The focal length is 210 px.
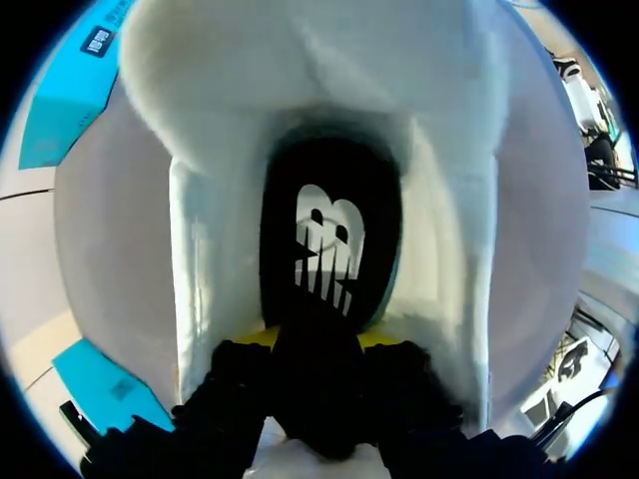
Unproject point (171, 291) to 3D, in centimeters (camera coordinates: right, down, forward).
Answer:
(-12.5, 4.1, 14.5)

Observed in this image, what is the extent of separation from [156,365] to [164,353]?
0.05 m

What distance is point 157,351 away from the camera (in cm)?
16.5

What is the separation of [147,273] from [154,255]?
2.4 centimetres

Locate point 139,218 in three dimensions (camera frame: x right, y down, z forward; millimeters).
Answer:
(-158, -23, 136)

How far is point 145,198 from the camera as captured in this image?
0.13m

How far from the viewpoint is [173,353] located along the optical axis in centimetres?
16.1

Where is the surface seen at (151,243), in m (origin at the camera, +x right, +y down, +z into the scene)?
(-0.142, 0.000, 0.139)

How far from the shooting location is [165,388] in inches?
7.15

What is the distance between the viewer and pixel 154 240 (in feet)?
0.45

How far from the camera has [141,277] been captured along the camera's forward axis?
14.7 centimetres

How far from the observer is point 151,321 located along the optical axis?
15.6cm

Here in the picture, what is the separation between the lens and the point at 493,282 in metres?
0.12

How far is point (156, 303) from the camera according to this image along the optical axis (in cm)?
15.0

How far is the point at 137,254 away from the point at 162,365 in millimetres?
140

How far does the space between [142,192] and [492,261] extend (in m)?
0.29
